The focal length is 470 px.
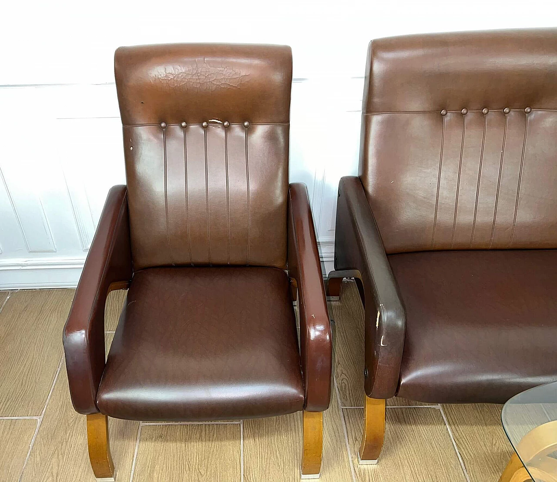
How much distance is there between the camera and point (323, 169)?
5.43ft

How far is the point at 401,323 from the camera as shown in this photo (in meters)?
1.04

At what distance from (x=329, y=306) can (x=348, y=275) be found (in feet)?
1.30

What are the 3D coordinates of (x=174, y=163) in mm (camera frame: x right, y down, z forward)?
(-291, -218, 1327)

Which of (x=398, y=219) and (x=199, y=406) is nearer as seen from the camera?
(x=199, y=406)

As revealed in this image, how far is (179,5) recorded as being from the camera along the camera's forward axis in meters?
1.39

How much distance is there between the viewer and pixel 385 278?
1108mm

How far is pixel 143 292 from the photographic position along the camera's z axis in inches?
51.9

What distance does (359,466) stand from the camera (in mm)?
1327

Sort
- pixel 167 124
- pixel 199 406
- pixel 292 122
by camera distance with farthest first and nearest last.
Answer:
pixel 292 122 → pixel 167 124 → pixel 199 406

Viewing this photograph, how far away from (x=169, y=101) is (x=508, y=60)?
2.98 ft

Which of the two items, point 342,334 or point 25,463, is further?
point 342,334

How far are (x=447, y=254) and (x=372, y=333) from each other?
1.58ft

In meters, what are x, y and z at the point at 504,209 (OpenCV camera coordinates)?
(0.68, -0.09, 1.42)

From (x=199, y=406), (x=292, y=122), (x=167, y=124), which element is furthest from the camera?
(x=292, y=122)

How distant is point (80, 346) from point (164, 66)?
28.1 inches

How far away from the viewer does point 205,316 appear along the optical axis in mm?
1244

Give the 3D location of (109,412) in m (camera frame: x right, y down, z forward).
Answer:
(-0.39, 0.39, 1.08)

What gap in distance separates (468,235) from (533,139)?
0.33m

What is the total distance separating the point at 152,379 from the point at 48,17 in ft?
3.58

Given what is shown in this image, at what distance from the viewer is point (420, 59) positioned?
1263mm

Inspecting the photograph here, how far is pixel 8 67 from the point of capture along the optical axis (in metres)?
1.42
